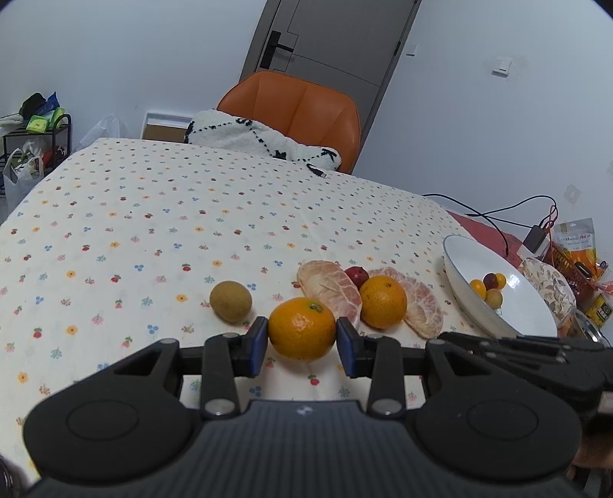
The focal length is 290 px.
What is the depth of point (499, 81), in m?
0.809
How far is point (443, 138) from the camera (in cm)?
115.0
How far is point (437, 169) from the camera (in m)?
1.186
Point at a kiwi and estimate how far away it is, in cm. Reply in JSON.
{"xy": [230, 301], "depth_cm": 17.0}
